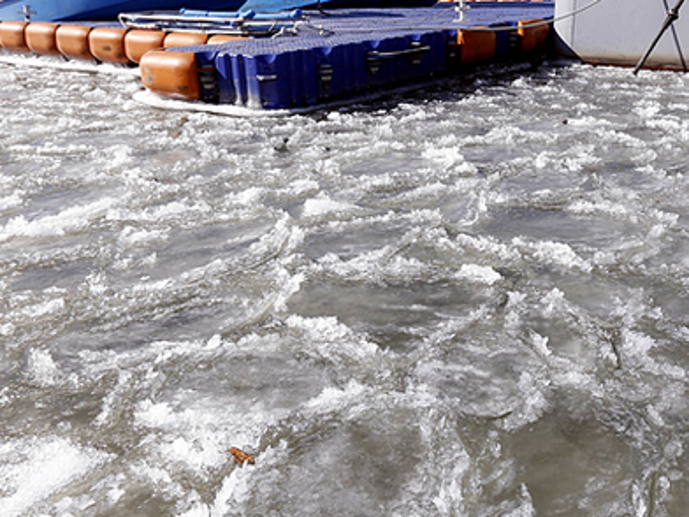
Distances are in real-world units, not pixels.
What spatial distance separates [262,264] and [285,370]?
1175mm

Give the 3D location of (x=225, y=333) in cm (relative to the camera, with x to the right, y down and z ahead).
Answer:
(-50, 33, 339)

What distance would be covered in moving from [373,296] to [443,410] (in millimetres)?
1071

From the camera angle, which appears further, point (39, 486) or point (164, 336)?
point (164, 336)

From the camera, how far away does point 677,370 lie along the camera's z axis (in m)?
2.80

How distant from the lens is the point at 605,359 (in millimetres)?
2914

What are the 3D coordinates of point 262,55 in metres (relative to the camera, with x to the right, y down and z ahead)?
(-0.80, -2.12, 8.08)

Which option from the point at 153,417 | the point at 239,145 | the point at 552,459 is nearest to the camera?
the point at 552,459

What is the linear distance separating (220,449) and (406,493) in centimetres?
68

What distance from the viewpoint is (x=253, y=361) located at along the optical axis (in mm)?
3145

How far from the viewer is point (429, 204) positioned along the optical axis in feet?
16.4

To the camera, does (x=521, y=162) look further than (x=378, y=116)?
No

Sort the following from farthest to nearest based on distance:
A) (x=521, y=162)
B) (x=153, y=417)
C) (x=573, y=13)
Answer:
(x=573, y=13), (x=521, y=162), (x=153, y=417)

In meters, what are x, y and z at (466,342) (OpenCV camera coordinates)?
(0.54, 0.36, 3.15)

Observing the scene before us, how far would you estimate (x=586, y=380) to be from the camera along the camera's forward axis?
2.78 metres

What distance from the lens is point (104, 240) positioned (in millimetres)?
4631

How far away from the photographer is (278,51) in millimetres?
8136

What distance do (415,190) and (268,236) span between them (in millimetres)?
1277

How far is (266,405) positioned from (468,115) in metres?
5.71

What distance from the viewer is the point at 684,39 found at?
9515mm

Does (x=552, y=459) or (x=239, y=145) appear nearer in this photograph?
(x=552, y=459)

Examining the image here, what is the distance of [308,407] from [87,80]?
9.91 meters

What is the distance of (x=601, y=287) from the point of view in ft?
11.7
